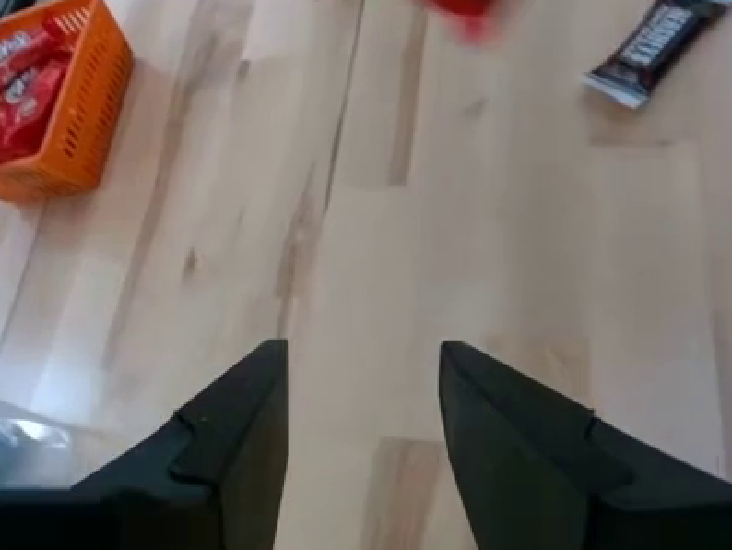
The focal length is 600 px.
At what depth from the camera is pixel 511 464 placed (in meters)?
0.079

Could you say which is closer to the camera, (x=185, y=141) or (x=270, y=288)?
(x=270, y=288)

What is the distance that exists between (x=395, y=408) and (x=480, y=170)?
0.412 ft

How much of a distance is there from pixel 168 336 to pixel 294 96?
167 mm

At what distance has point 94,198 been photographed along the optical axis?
40.2 centimetres

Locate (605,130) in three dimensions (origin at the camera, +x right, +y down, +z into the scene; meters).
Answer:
(0.112, -0.069, 0.292)

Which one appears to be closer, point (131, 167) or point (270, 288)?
point (270, 288)

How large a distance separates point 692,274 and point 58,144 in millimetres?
357

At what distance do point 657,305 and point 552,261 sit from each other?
4.5cm

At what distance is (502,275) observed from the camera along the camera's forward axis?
0.918 ft

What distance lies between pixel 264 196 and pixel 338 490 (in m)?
0.170

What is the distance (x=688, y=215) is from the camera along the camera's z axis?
26.3 centimetres

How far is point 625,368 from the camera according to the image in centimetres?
24.8

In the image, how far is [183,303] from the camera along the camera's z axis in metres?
0.337

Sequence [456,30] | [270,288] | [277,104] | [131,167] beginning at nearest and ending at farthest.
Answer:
[270,288] → [456,30] → [277,104] → [131,167]

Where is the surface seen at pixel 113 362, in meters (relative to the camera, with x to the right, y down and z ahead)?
(-0.148, 0.051, 0.338)

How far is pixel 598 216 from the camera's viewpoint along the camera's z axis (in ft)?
0.905

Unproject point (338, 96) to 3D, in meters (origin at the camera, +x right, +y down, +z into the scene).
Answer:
(-0.017, -0.108, 0.361)

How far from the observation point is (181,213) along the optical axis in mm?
367

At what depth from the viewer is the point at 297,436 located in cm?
28.2

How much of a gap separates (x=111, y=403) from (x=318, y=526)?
144mm

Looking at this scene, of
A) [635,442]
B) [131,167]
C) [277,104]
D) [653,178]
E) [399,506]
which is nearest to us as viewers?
[635,442]
